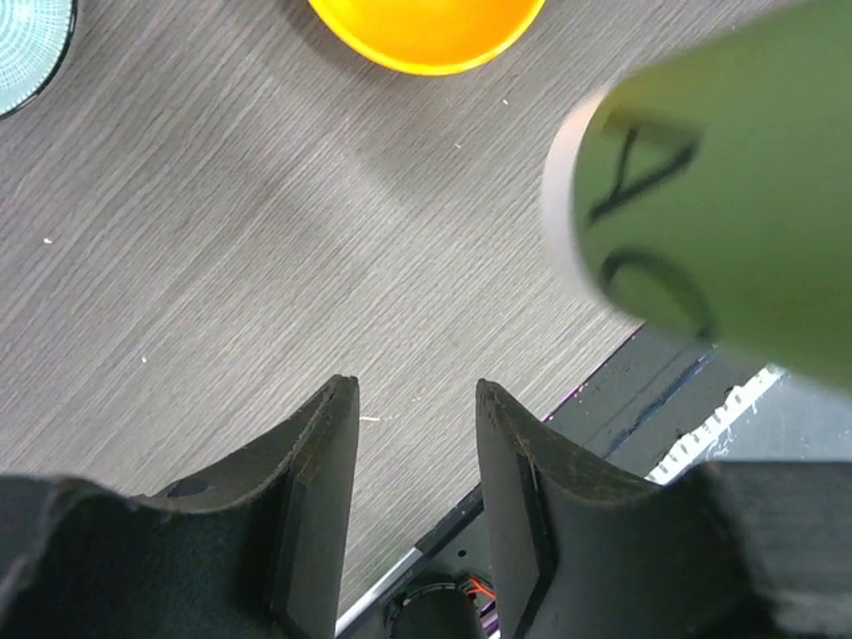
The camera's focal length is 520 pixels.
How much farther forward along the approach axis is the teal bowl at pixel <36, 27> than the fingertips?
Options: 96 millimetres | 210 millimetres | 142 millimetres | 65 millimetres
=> 142 millimetres
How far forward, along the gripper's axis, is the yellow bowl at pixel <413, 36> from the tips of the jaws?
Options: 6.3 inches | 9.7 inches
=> 6.3 inches
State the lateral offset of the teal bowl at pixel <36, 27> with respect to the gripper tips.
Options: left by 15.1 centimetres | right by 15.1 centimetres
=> left by 15.1 centimetres
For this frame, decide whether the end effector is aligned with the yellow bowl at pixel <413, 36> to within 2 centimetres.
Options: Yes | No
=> No
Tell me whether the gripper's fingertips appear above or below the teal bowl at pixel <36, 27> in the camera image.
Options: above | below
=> below
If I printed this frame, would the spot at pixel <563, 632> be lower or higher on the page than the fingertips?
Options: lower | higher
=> lower
